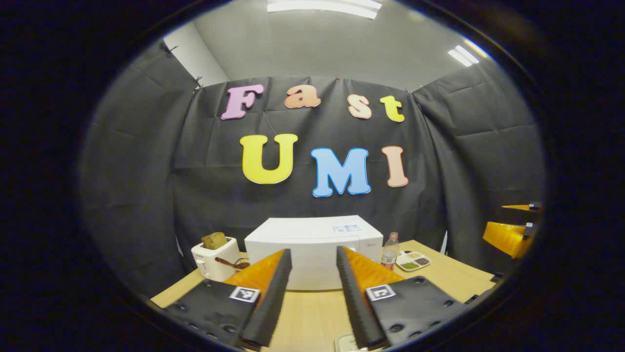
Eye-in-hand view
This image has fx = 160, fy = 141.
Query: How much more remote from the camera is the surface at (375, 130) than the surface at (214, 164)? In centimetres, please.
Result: around 17.5 cm
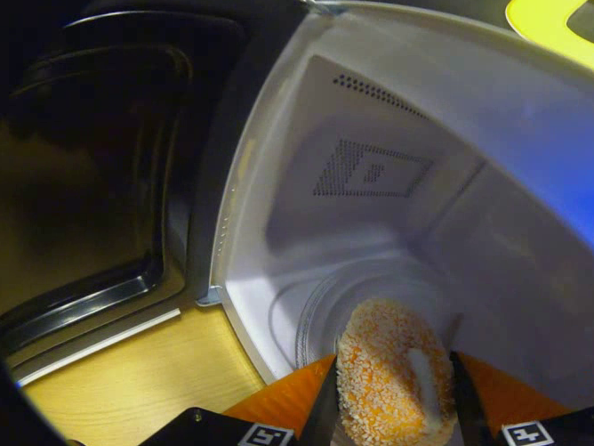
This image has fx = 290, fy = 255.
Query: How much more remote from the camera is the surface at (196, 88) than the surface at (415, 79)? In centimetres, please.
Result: around 4.4 cm
